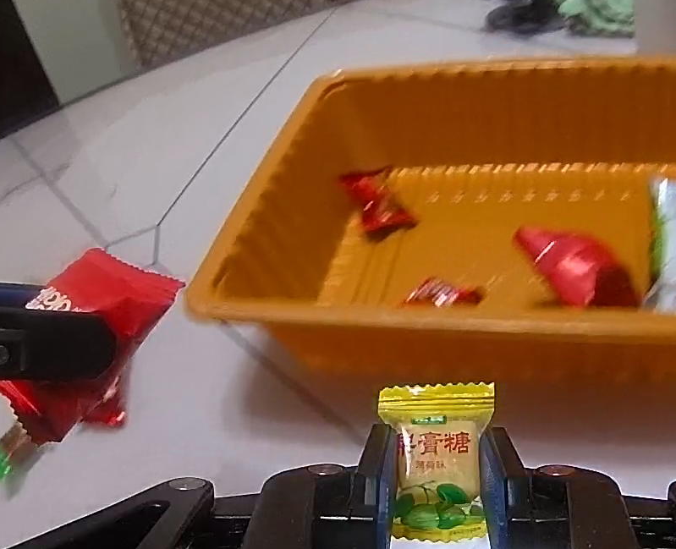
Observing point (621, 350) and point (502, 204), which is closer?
point (621, 350)

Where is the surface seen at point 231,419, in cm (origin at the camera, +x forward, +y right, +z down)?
(31.1, -5.5, 7.2)

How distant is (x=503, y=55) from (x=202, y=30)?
0.897 m

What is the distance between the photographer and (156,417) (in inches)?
12.81

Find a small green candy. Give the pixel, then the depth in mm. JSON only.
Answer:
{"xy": [4, 459], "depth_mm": 312}

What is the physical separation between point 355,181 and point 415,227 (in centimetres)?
4.7

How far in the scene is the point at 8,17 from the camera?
2637 millimetres

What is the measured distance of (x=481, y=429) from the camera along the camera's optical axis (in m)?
0.143

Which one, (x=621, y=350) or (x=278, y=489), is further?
(x=621, y=350)

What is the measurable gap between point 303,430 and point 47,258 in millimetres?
294

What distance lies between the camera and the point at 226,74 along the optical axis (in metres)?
0.628

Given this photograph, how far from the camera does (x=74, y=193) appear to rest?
540 millimetres

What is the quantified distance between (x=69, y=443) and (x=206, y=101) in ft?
1.228

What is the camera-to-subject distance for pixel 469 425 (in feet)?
0.472

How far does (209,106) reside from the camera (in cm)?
58.2

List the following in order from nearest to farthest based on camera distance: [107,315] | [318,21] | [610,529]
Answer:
[610,529], [107,315], [318,21]

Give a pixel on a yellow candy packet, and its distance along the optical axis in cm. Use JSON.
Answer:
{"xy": [437, 459], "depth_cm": 14.0}

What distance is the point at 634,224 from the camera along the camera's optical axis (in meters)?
0.327

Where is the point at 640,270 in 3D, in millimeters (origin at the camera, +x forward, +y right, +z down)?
(302, 156, -3)
